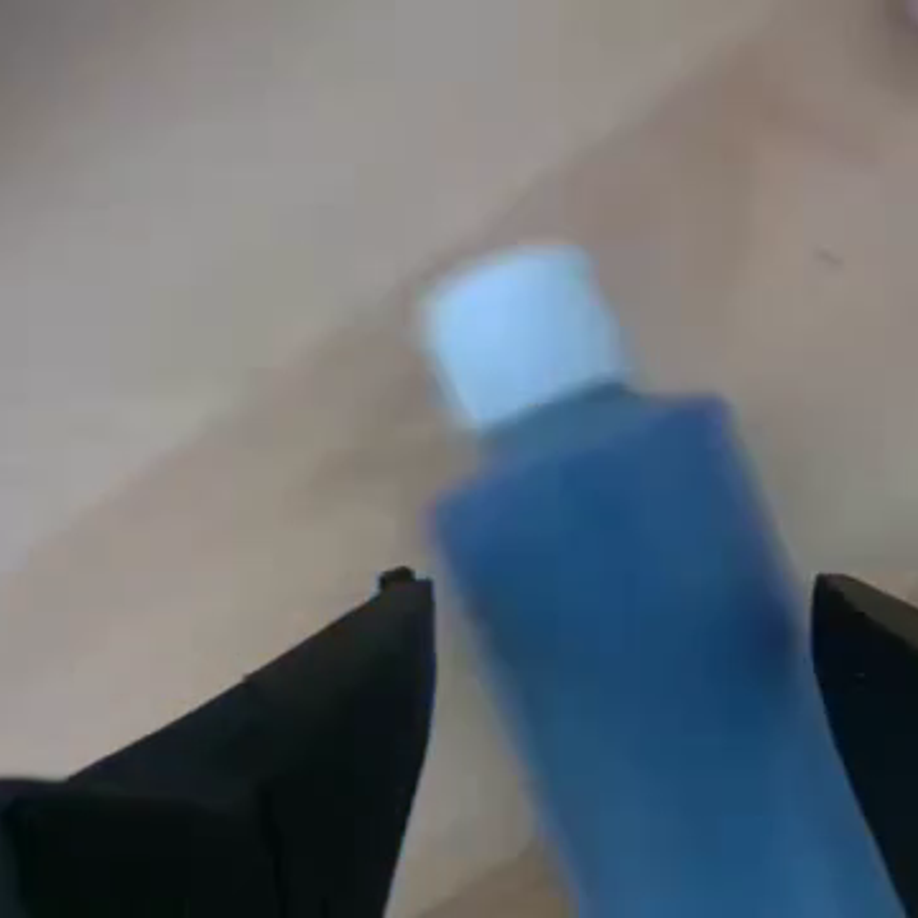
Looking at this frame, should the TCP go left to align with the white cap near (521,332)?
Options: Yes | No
Yes
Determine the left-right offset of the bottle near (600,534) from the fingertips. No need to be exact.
6 millimeters to the left
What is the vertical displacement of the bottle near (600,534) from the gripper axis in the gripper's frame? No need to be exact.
13 millimeters up
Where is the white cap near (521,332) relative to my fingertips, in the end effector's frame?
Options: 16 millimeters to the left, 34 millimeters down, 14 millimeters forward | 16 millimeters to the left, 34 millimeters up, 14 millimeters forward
16 millimeters to the left, 34 millimeters up, 14 millimeters forward
